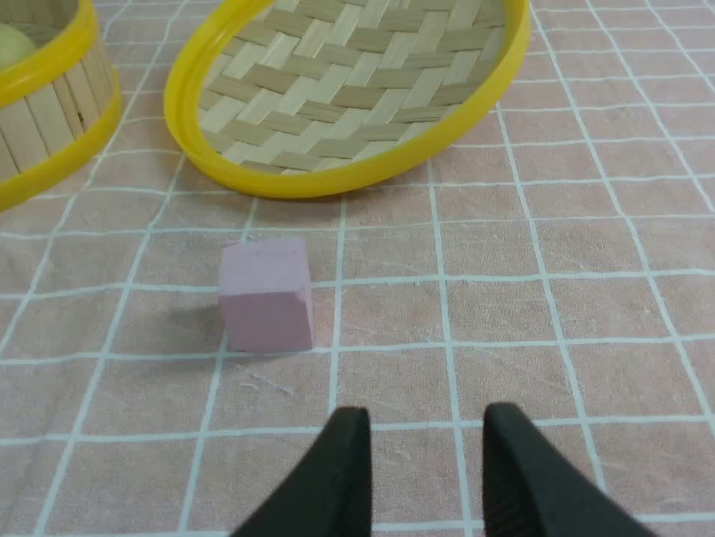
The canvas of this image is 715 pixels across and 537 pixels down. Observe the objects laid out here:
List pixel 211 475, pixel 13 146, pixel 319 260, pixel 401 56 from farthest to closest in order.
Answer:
pixel 401 56, pixel 13 146, pixel 319 260, pixel 211 475

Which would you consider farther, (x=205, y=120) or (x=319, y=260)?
(x=205, y=120)

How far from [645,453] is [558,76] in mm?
297

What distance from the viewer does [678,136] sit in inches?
15.41

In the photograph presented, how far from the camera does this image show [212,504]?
23.6cm

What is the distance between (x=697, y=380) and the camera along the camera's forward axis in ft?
0.853

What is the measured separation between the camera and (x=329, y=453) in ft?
0.315

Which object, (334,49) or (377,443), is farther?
(334,49)

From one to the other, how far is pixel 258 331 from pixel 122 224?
0.411 feet

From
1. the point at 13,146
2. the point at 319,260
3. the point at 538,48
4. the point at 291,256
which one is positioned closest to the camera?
the point at 291,256

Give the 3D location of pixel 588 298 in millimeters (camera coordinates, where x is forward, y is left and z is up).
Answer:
(297, -103, -13)

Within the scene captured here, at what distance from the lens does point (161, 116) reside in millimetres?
443

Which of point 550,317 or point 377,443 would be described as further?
point 550,317

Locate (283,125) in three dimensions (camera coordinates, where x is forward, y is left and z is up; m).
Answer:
(0.410, 0.044, 0.086)

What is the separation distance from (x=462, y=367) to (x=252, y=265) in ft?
0.309

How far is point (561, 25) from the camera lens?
0.519 m

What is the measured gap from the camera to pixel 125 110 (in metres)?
0.454

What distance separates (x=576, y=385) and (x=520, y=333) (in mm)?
33

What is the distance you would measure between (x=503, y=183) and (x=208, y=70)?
21.4 centimetres

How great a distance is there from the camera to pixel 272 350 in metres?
0.284

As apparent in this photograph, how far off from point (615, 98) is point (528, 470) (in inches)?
15.54

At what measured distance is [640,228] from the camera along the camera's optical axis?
0.331 metres

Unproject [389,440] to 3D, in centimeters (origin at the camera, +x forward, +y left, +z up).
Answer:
(24.9, -1.2, -6.4)
